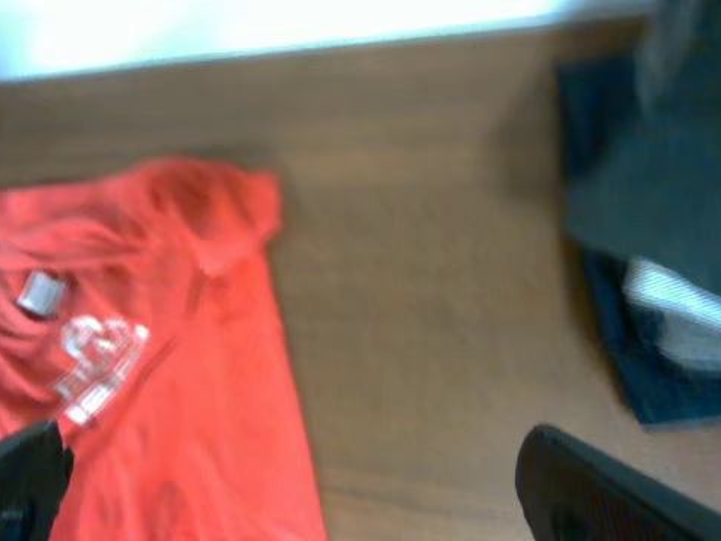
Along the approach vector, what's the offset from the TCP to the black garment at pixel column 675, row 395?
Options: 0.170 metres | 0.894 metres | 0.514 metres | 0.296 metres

0.170 metres

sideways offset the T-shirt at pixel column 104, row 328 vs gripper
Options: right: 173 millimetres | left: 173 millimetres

left: 173 millimetres

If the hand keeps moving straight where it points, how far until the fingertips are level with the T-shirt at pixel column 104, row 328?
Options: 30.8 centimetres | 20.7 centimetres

30.8 centimetres

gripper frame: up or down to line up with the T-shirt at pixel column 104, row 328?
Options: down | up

down

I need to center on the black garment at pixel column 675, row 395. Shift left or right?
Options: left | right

right

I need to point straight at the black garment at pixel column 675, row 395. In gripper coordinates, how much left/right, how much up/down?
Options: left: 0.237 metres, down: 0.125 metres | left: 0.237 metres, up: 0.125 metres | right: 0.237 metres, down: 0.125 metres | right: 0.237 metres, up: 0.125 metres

right: 0.237 metres, down: 0.125 metres

